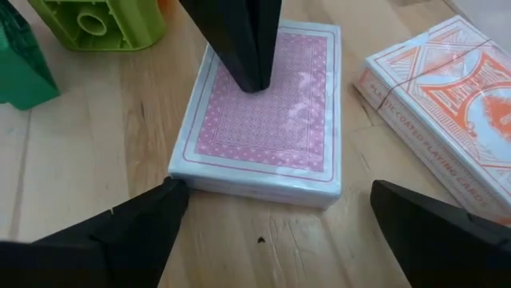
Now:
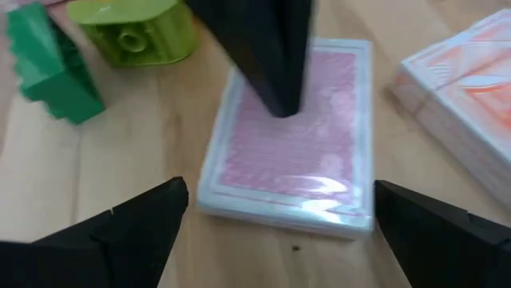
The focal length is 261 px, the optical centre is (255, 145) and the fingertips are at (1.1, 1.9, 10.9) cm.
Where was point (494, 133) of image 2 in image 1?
[446, 128]
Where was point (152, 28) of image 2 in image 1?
[116, 10]
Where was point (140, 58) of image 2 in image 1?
[102, 43]
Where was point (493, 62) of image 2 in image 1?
[446, 63]
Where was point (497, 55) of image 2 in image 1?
[451, 57]
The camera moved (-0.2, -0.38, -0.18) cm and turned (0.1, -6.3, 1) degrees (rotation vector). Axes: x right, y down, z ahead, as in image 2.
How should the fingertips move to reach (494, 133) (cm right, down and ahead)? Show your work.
Match in image 1: (446, 128)
Lens distortion: small
With the camera's turn undone = (446, 128) rotated by (-0.1, 6.3, -1) degrees = (494, 123)
Disparity in y = 123 - 133 = -10 px
Pixels from centre = 123 - 145 = -22 px
Depth = (focal length × move down - pixels from centre × move ahead) / disparity = (261 × (-0.38) - (-22) × (-0.18)) / (-10) = (-99.18 - 3.96) / (-10) = -103.14 / (-10) = 10.3 cm
Right of the camera = (x - centre x) × depth / focal length = (494 - 255) × 10.3 / 261 = 9.4 cm
Down from the camera = (y - centre y) × depth / focal length = (133 - 145) × 10.3 / 261 = -0.5 cm
From the fingertips = (right, down, depth) - fingertips = (9.4, -0.5, 10.3) - (1.1, 1.9, 10.9) = (8.3, -2.4, -0.6) cm
Between the fingers? no
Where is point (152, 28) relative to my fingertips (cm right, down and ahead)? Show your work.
Match in image 1: (116, 10)
Lens distortion: small
With the camera's turn undone = (116, 10) rotated by (-0.1, 6.3, -1) degrees = (149, 19)
Disparity in y = 19 - 28 = -9 px, too small to triangulate
Depth ≈ 13.7 cm
Right of the camera = (x - centre x) × depth / focal length = (152 - 255) × 13.7 / 261 = -5.4 cm
Down from the camera = (y - centre y) × depth / focal length = (28 - 145) × 13.7 / 261 = -6.1 cm
From the fingertips = (right, down, depth) - fingertips = (-5.4, -6.1, 13.7) - (1.1, 1.9, 10.9) = (-6.5, -8.0, 2.8) cm
Between the fingers? no
